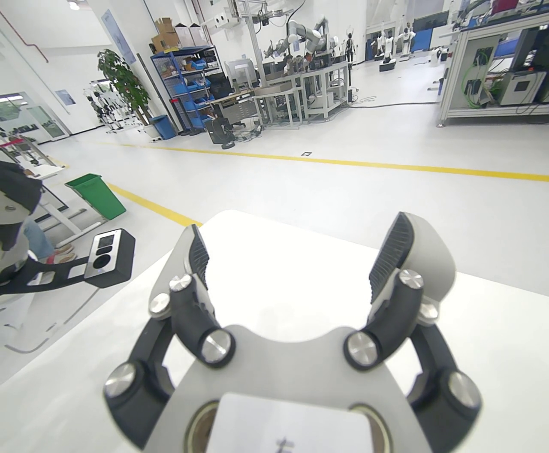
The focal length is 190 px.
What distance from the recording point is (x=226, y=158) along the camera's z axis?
10.041 ft

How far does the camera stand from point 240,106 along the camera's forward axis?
3949mm

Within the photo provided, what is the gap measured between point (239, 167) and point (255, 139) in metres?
1.158

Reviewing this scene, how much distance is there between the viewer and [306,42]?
10.328 ft

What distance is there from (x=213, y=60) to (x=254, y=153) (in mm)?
3162

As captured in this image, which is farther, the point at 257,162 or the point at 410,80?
the point at 410,80

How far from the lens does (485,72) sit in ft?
6.739

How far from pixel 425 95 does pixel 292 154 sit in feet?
10.110

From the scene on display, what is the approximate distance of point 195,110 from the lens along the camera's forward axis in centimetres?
433.1

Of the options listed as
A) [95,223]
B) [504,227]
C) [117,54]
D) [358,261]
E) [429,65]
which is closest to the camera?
[358,261]

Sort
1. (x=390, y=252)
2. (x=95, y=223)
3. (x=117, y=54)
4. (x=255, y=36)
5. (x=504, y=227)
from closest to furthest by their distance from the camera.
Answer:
1. (x=390, y=252)
2. (x=504, y=227)
3. (x=95, y=223)
4. (x=255, y=36)
5. (x=117, y=54)

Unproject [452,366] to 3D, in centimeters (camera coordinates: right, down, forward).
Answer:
(5.1, 4.9, 6.0)

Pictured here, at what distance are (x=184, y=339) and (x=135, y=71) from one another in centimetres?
609.7

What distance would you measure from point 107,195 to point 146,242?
33.38 inches

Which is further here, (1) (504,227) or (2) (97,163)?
(2) (97,163)

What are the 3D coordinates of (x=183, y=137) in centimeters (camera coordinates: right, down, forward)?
(-267.9, -183.9, 473.8)

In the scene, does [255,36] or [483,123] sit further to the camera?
[255,36]

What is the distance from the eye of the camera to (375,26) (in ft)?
17.877

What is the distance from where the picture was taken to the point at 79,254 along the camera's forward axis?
69.37 inches

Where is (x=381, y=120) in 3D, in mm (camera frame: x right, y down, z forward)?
(1450, -1472, 3063)

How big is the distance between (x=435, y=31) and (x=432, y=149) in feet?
20.359

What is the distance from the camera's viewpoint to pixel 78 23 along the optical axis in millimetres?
4522

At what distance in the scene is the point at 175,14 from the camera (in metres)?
4.029
